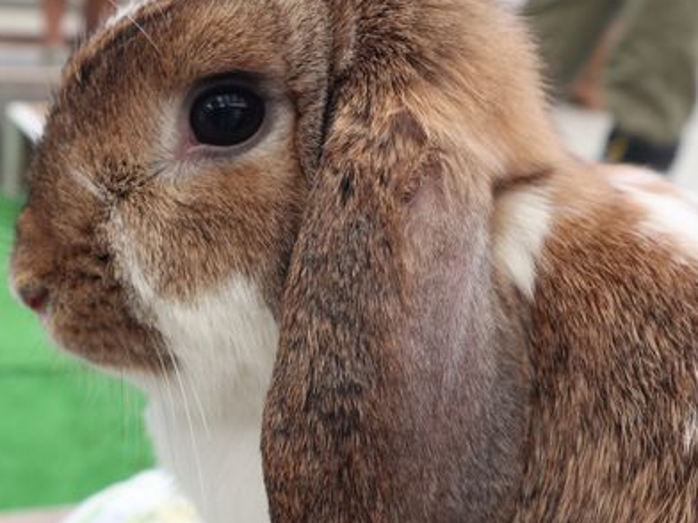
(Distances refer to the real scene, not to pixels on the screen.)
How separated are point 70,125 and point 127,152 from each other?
0.21 feet

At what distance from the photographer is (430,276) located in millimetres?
620

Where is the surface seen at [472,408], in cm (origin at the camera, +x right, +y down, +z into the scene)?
(8, 9, 65)

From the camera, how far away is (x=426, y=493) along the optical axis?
65cm

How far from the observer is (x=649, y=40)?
232 cm

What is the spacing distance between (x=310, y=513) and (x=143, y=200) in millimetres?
248

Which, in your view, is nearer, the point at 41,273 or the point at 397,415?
the point at 397,415

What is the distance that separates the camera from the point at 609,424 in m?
0.69

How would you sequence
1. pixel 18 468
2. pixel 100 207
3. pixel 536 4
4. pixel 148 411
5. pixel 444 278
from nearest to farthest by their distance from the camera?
1. pixel 444 278
2. pixel 100 207
3. pixel 148 411
4. pixel 18 468
5. pixel 536 4

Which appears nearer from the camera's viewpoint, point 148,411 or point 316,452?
point 316,452

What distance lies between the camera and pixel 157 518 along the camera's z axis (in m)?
1.37

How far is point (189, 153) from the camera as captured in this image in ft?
2.40

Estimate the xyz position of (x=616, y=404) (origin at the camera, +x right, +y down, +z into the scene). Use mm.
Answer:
(183, 98, 686)

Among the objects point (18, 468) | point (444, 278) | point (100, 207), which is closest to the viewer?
point (444, 278)

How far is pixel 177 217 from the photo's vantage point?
719 millimetres

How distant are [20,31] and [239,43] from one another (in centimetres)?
341

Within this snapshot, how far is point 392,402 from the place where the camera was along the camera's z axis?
2.07ft

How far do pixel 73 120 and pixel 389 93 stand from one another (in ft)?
0.83

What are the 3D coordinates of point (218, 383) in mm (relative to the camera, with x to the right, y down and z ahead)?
(-96, 90, 761)

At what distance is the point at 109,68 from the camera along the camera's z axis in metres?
0.75

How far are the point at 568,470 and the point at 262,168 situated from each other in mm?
297

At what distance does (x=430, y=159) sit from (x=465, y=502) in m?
0.23

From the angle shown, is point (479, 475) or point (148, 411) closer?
point (479, 475)
